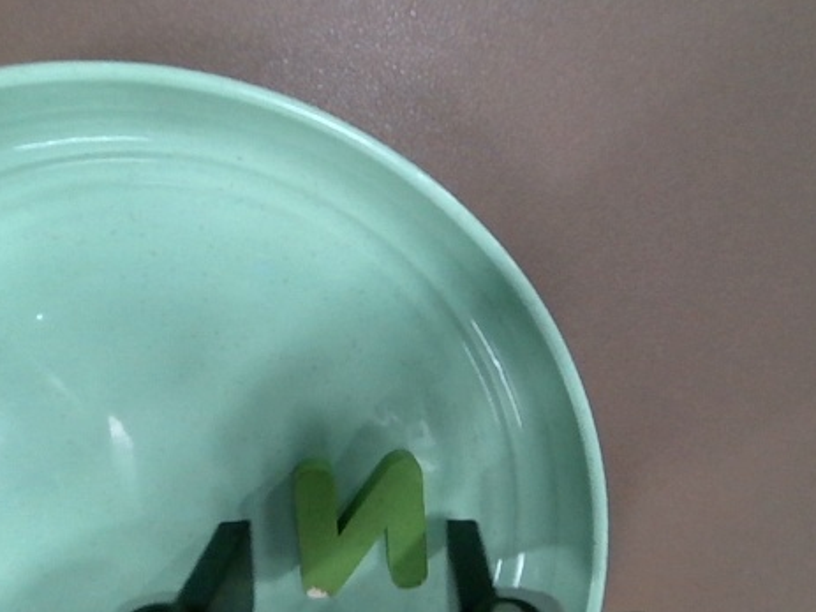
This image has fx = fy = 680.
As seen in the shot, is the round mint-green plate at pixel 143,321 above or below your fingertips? Above.
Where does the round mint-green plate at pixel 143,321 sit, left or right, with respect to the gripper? Left.
